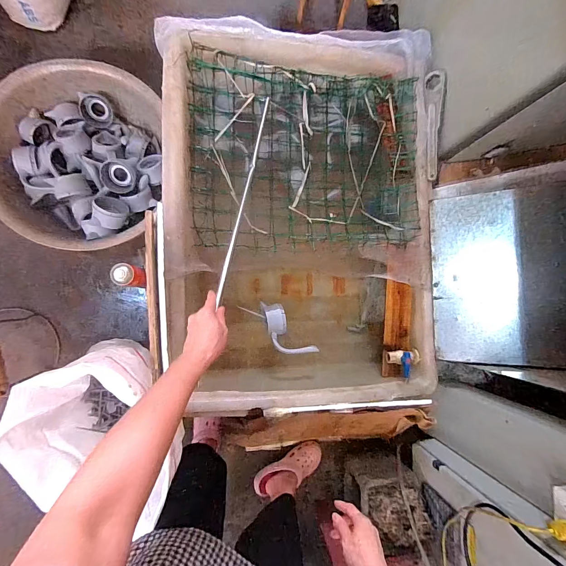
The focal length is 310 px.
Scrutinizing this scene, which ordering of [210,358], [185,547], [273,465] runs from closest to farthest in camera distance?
[210,358], [185,547], [273,465]

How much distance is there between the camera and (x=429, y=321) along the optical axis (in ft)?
3.162

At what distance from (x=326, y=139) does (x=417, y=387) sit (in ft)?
2.703

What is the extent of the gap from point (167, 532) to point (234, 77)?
112.8cm

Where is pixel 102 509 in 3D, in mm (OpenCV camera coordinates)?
(-165, 208, 284)

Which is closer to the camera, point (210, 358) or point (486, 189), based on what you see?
point (210, 358)

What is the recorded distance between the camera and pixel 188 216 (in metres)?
0.874

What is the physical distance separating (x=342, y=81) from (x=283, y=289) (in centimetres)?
70.0

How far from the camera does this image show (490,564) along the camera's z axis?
0.721 m

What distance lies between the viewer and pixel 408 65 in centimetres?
97.1

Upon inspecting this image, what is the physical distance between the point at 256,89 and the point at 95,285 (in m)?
0.807

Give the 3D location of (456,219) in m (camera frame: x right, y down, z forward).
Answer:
(0.530, -0.193, 0.946)

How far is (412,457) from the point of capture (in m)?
1.020

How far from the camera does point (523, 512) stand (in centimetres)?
69.7

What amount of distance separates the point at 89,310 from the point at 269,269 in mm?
617

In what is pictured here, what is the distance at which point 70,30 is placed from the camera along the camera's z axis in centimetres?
104.7

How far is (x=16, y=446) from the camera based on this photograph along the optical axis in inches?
25.59

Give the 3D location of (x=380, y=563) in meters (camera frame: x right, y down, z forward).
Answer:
(0.143, 0.410, 0.452)

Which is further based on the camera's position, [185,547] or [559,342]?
[559,342]

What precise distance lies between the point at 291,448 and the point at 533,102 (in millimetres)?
1212

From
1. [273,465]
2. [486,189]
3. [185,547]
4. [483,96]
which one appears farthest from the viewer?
[273,465]

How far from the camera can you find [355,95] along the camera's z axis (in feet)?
3.250

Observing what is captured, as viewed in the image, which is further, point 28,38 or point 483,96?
point 28,38
